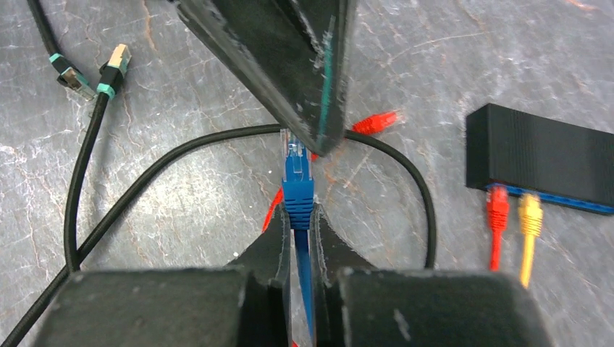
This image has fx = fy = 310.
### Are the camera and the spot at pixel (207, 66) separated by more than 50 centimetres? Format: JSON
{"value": false}

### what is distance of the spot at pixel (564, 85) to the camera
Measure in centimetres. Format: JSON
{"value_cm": 31.0}

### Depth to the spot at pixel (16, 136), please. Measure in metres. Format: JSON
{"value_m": 0.207}

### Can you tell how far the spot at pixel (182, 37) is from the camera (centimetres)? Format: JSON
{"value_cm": 24.9}

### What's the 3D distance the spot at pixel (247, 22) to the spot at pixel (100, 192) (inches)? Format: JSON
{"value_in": 6.8}

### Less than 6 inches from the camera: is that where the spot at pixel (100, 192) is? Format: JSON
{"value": false}

